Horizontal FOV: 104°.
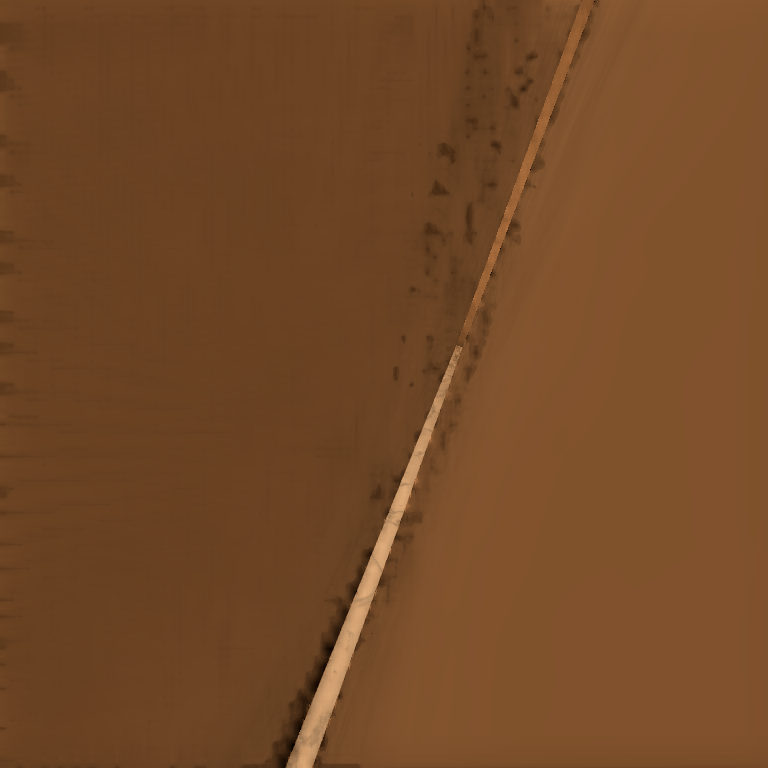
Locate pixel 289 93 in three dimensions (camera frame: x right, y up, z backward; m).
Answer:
(-0.017, 0.053, -0.055)

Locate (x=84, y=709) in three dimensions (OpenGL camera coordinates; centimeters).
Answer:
(-6.1, -6.6, -6.1)

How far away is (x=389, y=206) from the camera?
118mm

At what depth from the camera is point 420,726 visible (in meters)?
0.080

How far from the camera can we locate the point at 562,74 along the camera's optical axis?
77.30 inches

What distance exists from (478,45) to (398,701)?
0.993 ft

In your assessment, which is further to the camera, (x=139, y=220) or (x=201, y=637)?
(x=201, y=637)

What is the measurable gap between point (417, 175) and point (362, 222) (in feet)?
0.191

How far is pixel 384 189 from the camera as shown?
10.8 cm

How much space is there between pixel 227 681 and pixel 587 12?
3180mm

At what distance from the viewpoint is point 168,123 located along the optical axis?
0.127 feet

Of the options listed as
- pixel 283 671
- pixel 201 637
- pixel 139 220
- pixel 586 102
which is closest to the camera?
pixel 139 220

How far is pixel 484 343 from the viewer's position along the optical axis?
14.12 inches

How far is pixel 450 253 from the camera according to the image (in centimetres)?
32.6

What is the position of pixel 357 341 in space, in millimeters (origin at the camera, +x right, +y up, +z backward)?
(-12, 20, -139)

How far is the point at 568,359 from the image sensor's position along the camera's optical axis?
73 mm

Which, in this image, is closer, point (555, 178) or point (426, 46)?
point (426, 46)

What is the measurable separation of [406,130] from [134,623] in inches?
6.41

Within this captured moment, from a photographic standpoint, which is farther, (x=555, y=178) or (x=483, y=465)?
(x=555, y=178)

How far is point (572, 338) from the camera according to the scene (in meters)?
0.075

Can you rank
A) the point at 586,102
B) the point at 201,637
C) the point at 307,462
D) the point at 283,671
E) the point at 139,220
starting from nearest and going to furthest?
the point at 139,220, the point at 201,637, the point at 307,462, the point at 586,102, the point at 283,671

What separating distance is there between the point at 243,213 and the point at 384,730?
0.186m

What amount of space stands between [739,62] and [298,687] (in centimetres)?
63.8
